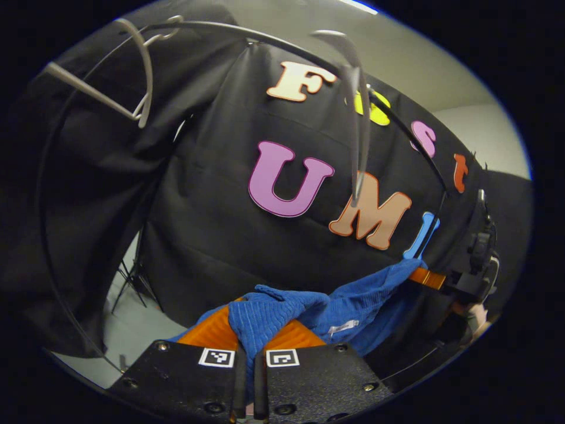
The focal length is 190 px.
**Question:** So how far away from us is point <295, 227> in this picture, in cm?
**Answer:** 71.1 centimetres

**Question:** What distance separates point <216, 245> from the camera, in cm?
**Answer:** 70.7 centimetres

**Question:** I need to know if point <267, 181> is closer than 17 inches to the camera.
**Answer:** no

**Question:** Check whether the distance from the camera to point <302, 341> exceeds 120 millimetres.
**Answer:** no

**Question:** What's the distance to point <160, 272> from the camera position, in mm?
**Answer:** 734 millimetres

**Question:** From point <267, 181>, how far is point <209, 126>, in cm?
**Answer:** 35.4 centimetres

